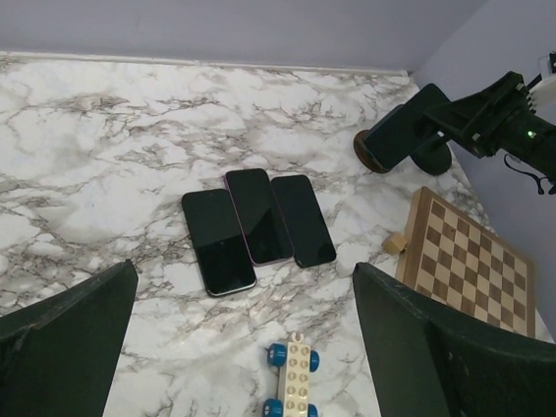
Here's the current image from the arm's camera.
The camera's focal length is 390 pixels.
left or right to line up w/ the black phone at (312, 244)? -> right
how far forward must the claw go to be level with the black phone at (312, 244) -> approx. 10.4 inches
